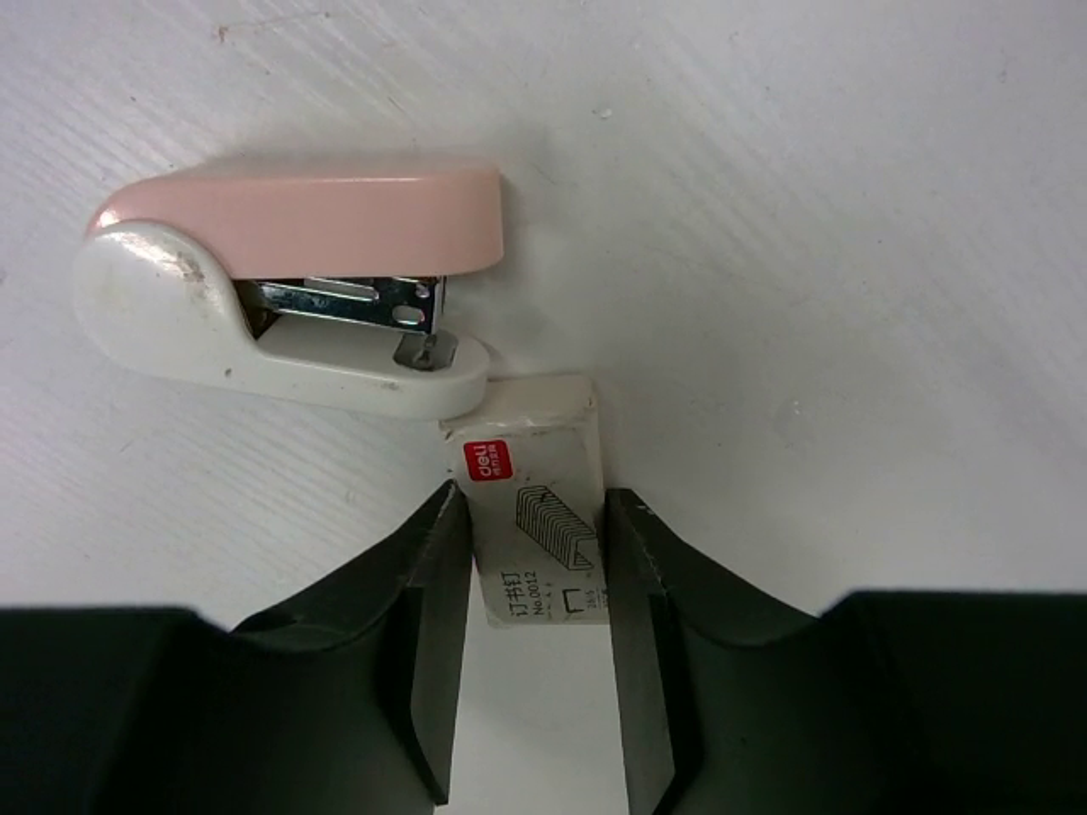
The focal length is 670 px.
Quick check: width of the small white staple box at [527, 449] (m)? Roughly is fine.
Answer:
Approximately 0.03m.
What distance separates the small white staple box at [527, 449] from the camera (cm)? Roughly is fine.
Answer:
That's 13cm.
